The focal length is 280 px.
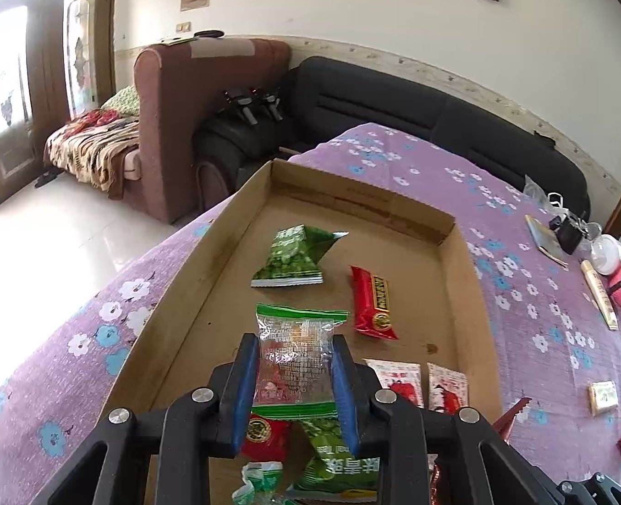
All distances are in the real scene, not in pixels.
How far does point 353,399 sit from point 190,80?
1254 millimetres

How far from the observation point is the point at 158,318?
130 millimetres

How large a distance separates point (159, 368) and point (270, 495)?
0.091 m

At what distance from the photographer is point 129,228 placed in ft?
4.234

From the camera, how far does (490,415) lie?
0.127 metres

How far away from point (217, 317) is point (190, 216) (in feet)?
4.484

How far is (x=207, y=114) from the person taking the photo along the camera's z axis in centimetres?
112.0

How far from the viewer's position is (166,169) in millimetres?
1112

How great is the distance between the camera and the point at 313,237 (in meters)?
0.197

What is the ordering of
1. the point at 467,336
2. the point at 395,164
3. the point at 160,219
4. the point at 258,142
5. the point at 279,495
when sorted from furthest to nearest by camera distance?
the point at 160,219, the point at 258,142, the point at 395,164, the point at 467,336, the point at 279,495

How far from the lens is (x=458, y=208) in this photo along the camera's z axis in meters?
0.376

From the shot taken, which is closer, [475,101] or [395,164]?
[395,164]

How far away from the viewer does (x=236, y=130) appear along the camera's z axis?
108.9cm

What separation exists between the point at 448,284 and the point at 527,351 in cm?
11.2

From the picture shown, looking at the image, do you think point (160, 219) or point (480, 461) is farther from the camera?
point (160, 219)

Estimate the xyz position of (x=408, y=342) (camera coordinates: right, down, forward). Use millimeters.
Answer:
(72, 65, 189)

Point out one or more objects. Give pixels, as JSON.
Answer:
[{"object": "clear green-edged snack packet", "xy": [296, 356]}]

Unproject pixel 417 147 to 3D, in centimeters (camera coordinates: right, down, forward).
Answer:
(22.8, -22.2, 53.5)
